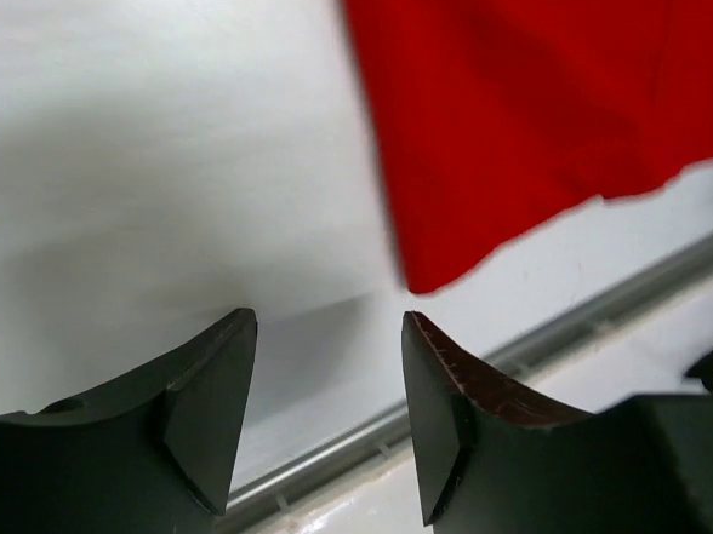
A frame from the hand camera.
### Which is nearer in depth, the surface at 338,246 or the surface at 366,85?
the surface at 366,85

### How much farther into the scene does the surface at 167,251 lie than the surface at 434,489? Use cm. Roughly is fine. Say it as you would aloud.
three centimetres

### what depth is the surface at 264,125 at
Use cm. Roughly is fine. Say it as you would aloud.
twelve centimetres

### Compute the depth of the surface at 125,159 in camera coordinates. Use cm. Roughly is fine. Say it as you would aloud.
eleven centimetres

